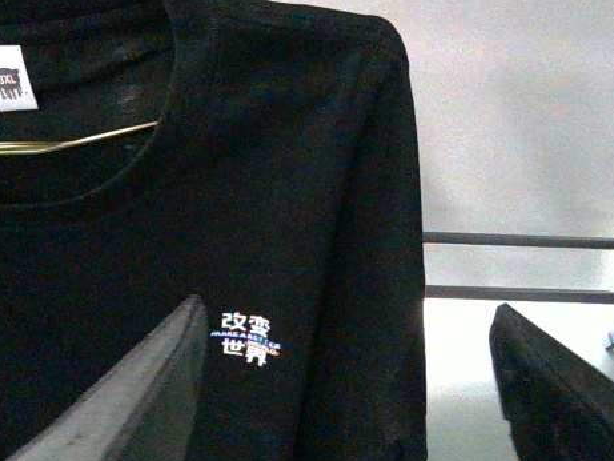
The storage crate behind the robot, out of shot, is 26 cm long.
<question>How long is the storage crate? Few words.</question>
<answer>26 cm long</answer>
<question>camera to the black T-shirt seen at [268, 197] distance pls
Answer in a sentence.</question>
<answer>Seen from the camera, the black T-shirt seen at [268, 197] lies at a depth of 270 mm.</answer>
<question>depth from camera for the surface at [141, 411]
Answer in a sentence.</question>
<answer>Seen from the camera, the surface at [141, 411] lies at a depth of 75 mm.</answer>
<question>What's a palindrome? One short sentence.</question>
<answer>It's a word or phrase that reads the same forwards and backwards.</answer>
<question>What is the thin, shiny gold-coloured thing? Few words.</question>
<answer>A clothes hanger</answer>
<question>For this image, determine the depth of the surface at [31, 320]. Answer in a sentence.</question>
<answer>The distance between the camera and the surface at [31, 320] comes out to 295 mm.</answer>
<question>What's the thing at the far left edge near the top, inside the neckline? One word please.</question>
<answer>Label</answer>
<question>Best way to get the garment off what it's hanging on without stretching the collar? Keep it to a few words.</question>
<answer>Ease one shoulder off first</answer>
